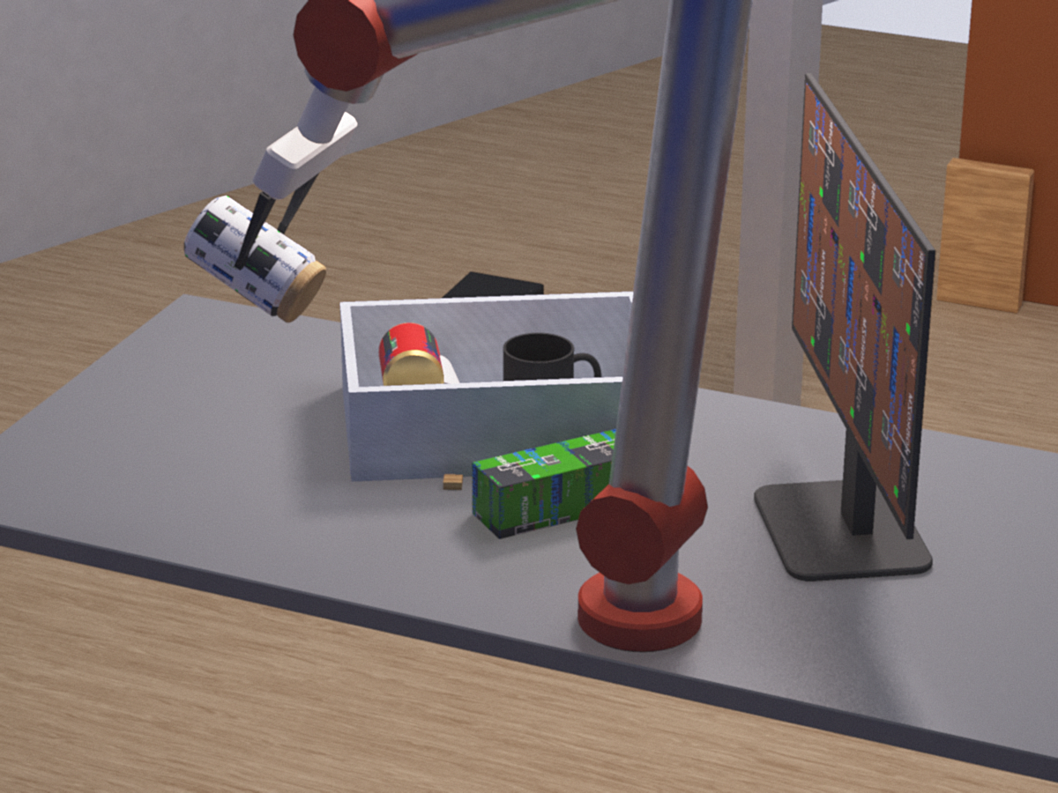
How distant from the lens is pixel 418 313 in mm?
3466

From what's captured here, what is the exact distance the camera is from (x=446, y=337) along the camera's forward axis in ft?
11.433

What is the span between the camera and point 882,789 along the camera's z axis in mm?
4361

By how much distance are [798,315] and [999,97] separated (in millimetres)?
2738

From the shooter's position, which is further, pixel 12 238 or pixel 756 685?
pixel 12 238

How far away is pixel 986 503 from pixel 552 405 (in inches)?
20.81

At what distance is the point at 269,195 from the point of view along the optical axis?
2.908 metres

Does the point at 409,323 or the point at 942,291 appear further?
the point at 942,291

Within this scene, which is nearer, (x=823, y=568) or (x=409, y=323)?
(x=823, y=568)

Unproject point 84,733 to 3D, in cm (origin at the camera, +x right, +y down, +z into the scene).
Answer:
(-73.2, 55.5, 449.2)

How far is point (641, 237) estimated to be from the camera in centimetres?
277.0

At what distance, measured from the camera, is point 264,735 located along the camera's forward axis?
4.490m

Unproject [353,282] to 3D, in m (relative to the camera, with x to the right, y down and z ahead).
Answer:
(-0.394, -0.257, 6.151)

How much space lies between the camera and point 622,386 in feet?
9.359

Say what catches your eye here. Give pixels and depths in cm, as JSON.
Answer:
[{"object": "box", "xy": [540, 484], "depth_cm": 315.1}, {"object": "can", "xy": [410, 357], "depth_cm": 326.3}]

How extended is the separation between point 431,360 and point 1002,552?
70.9 centimetres

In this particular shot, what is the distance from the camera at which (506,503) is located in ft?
10.299

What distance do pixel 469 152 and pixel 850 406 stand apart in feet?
12.753
